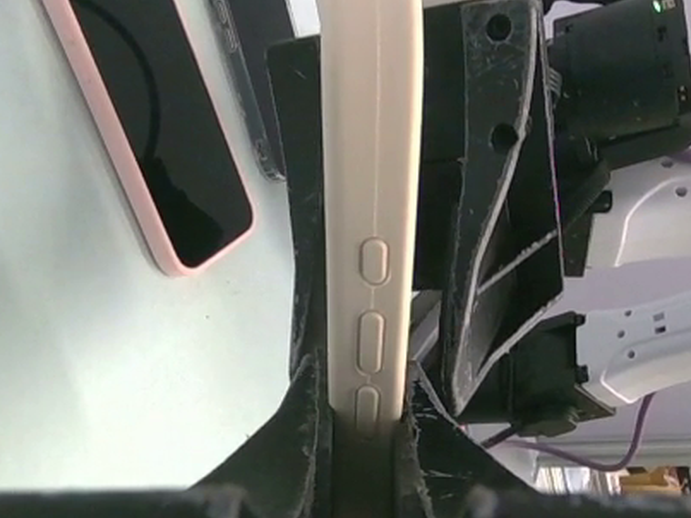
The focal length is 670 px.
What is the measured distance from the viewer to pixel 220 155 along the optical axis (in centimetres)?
35.2

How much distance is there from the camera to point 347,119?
83 millimetres

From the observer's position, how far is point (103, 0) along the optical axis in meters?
0.297

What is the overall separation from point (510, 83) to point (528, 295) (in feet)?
0.228

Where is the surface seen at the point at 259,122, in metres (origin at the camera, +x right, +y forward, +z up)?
(-0.049, 0.396, 0.079)

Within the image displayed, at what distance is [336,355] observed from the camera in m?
0.099

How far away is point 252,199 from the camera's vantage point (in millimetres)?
393

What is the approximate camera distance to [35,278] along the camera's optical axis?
0.842ft

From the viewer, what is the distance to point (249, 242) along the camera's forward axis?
0.384 metres

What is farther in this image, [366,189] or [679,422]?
[679,422]

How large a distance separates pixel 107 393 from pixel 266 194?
0.545 ft

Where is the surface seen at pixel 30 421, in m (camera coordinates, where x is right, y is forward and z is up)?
(-0.115, 0.246, -0.059)

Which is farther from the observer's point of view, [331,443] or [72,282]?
[72,282]

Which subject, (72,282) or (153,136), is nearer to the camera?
(72,282)

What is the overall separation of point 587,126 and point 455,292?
139 millimetres

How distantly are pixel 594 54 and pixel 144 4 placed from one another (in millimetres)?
203

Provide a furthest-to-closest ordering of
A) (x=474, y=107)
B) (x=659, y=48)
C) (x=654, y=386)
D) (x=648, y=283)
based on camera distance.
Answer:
(x=648, y=283) → (x=654, y=386) → (x=659, y=48) → (x=474, y=107)

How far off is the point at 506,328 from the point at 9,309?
17.6 centimetres

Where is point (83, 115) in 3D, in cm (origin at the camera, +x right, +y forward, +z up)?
(-11.1, 29.1, 6.0)

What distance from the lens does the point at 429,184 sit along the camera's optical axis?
0.203 metres

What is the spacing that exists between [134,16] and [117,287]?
12.3cm

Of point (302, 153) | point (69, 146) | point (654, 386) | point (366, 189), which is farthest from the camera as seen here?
point (654, 386)

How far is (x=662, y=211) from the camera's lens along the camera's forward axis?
0.329 m
